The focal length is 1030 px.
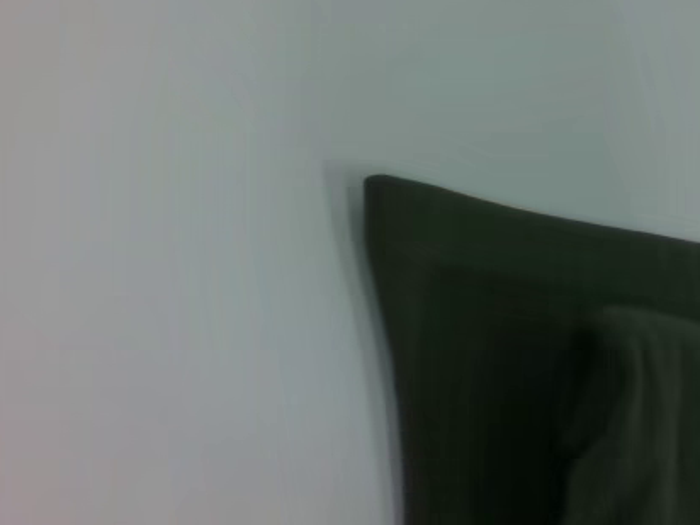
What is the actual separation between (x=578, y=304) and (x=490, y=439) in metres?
0.05

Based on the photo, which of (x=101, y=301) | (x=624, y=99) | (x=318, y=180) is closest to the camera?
(x=101, y=301)

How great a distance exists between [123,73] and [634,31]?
17.0cm

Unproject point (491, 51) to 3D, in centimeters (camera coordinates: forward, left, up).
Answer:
(28.5, -3.9, 5.9)

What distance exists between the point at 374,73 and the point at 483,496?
107mm

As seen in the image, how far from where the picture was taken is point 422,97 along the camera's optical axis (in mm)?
264

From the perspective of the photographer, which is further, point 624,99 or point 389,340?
point 624,99

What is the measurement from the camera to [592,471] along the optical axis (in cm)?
22.6

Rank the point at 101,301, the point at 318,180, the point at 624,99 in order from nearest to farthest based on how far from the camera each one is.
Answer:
the point at 101,301 → the point at 318,180 → the point at 624,99

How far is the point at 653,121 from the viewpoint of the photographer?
1.003 ft

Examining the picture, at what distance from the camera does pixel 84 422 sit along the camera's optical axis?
19.1 cm

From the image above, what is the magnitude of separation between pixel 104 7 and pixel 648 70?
16.9cm

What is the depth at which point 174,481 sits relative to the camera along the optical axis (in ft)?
0.64

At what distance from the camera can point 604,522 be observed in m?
0.22

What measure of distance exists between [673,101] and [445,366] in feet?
0.45

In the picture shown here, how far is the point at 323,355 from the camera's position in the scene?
22.0 cm

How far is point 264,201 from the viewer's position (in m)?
0.23

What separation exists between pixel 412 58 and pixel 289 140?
1.94 inches

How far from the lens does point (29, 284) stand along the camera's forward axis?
196 millimetres

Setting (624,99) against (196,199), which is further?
(624,99)

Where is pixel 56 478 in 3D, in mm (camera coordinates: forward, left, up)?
(185, 51, -38)

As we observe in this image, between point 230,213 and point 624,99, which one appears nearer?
point 230,213

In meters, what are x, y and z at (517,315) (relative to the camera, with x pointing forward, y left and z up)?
(0.245, -0.040, -0.012)
